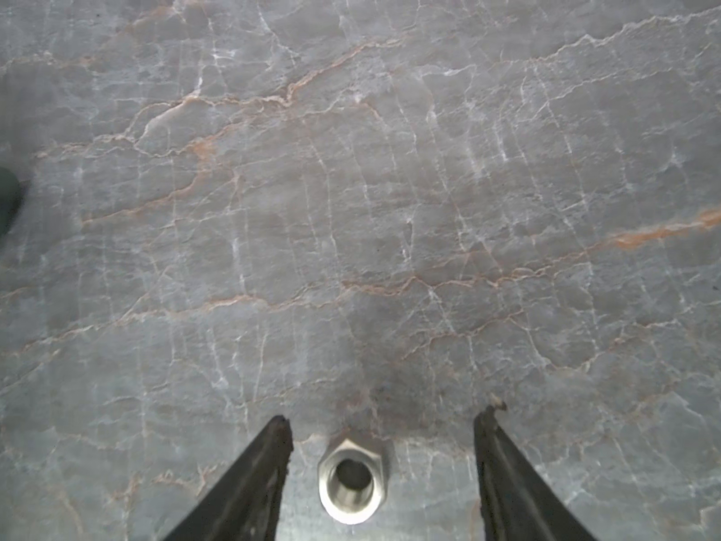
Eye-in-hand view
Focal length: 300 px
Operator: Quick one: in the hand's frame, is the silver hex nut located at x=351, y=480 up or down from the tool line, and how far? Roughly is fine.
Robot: In the tool frame, the vertical correction needed to align with the silver hex nut located at x=351, y=480 is 4 cm down.
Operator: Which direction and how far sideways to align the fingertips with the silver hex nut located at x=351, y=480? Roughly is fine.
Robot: About 1 cm to the left.
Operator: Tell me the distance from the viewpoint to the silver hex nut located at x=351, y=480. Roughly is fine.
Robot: The camera is 12 cm from the silver hex nut located at x=351, y=480.
